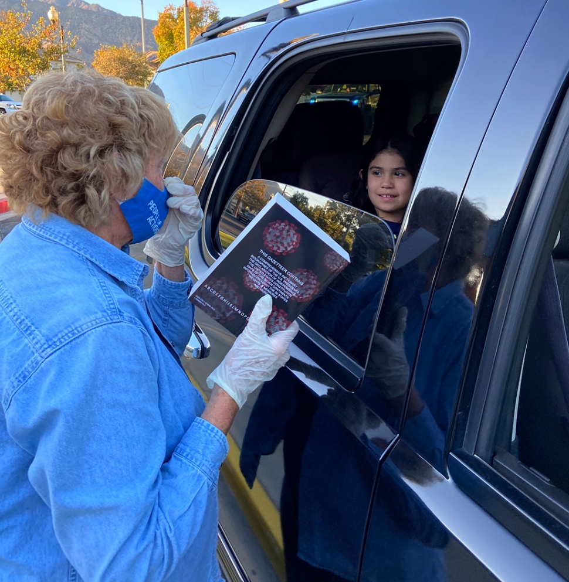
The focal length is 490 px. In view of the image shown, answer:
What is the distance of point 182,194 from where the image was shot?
1.36 m

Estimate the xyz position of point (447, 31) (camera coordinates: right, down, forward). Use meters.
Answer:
(0.34, -0.54, 1.02)

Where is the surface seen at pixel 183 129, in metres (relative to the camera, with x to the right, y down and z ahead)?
(-0.49, -0.78, 2.36)

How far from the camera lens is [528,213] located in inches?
31.8

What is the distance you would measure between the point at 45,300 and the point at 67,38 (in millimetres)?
37057

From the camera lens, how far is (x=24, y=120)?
98 cm

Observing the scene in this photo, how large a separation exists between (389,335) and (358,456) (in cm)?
26

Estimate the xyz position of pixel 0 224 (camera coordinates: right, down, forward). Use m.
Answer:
(-3.61, -0.85, 6.23)

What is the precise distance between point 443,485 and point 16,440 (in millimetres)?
742

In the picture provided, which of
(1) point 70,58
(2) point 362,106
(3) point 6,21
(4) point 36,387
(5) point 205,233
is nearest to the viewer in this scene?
(4) point 36,387

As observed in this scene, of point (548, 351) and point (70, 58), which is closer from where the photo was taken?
point (548, 351)

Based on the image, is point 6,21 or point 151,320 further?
point 6,21

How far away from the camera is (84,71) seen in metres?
1.07

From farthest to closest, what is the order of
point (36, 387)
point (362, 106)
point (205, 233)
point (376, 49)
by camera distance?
1. point (362, 106)
2. point (205, 233)
3. point (376, 49)
4. point (36, 387)

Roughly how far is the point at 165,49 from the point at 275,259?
38.2 m

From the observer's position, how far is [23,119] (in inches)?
38.5

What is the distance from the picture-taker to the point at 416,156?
223 cm

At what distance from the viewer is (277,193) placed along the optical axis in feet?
5.09

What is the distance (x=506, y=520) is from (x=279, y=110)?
172 cm

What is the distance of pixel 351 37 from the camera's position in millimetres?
1318

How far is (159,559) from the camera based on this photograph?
88cm

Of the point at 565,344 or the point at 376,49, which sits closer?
the point at 565,344

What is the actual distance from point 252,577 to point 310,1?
178 centimetres
